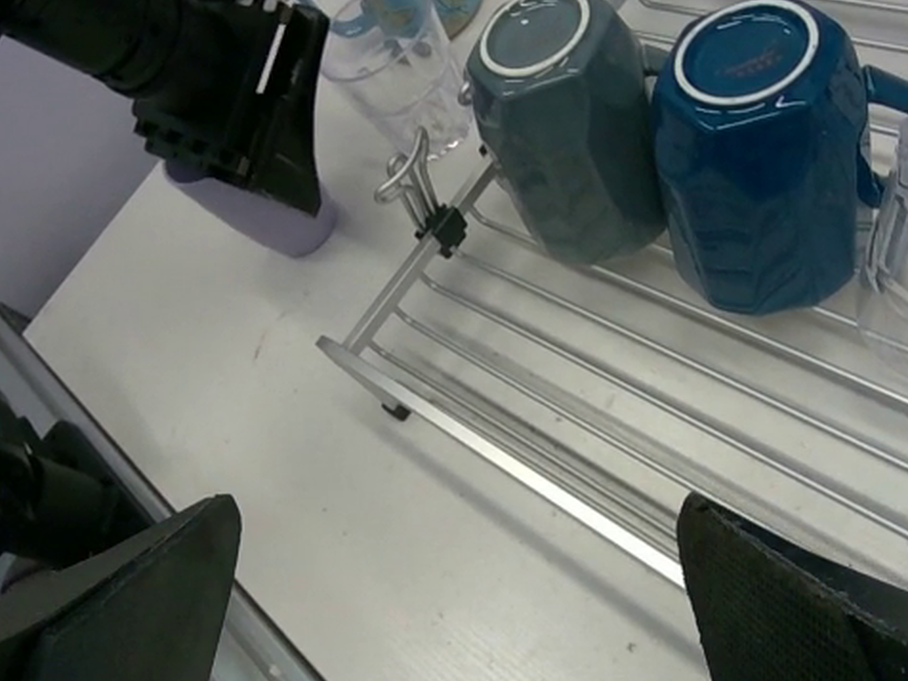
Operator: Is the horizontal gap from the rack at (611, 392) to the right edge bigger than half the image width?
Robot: no
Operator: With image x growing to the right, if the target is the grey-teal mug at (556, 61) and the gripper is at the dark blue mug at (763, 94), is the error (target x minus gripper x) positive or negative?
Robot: negative
